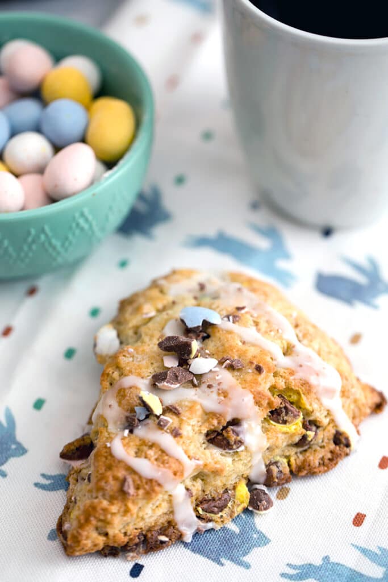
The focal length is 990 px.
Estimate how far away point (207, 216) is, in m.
0.42
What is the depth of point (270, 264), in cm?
40.0
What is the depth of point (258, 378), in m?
0.33
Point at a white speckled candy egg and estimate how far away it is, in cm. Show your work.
Location: (70, 171)
Edges: (49, 195), (90, 147)
Size in pixels = sqrt((90 - 49)**2 + (195 - 147)**2) = 63 px
Real size ~ 2.3 cm
Depth = focal length * real size / size in pixels = 990 * 2.3 / 63 = 36.1 cm
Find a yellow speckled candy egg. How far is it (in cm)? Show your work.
Location: (111, 128)
Edges: (108, 161), (112, 97)
Size in pixels = sqrt((112 - 108)**2 + (161 - 97)**2) = 64 px
Real size ~ 2.5 cm
Depth = focal length * real size / size in pixels = 990 * 2.5 / 64 = 38.7 cm
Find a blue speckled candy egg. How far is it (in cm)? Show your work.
Location: (64, 122)
Edges: (44, 134), (86, 109)
Size in pixels = sqrt((86 - 44)**2 + (134 - 109)**2) = 49 px
Real size ~ 1.9 cm
Depth = focal length * real size / size in pixels = 990 * 1.9 / 49 = 38.4 cm
